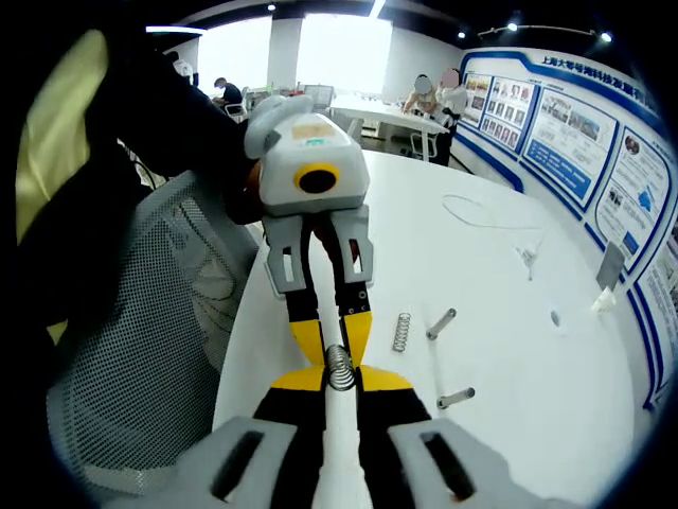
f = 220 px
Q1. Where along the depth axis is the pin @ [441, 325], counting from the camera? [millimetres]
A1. 243 mm.

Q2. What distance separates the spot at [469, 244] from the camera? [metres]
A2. 0.422 m.

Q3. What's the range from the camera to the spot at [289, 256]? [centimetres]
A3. 16.3 cm.

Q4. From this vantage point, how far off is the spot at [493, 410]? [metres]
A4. 0.192 m.

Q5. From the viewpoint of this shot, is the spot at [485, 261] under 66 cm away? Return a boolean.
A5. True

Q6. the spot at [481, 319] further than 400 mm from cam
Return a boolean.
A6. False

